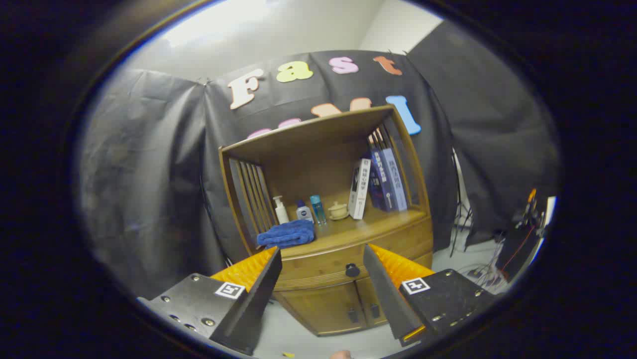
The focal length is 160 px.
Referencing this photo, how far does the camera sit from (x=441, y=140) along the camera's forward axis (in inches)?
31.65

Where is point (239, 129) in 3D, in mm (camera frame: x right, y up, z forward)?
(-464, 367, 787)

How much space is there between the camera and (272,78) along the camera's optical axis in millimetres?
777

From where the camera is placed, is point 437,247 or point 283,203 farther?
point 437,247

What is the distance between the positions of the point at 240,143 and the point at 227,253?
710 millimetres

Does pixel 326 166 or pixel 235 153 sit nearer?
pixel 235 153

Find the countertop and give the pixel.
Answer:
(358, 227)

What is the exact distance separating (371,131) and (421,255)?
570mm

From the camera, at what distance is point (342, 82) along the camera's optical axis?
0.782 metres

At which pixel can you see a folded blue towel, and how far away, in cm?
(287,234), 45.9 cm

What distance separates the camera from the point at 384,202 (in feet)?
1.857

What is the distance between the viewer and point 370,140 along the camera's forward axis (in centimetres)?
71.1

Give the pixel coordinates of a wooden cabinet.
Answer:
[343,303]

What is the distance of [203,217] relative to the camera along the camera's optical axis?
2.264 ft

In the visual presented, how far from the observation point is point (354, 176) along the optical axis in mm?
708

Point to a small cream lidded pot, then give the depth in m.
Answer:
(338, 211), 0.646 m

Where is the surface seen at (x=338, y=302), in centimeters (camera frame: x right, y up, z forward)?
(5.4, -43.1, 39.3)

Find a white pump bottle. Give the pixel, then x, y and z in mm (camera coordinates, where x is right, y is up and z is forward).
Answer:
(280, 210), at (-178, -120, 679)

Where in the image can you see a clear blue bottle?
(318, 210)

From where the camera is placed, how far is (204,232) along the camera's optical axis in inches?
26.29

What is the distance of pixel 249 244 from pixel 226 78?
125.9 centimetres

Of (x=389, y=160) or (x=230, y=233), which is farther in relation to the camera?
(x=230, y=233)

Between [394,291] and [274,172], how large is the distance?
2.491ft
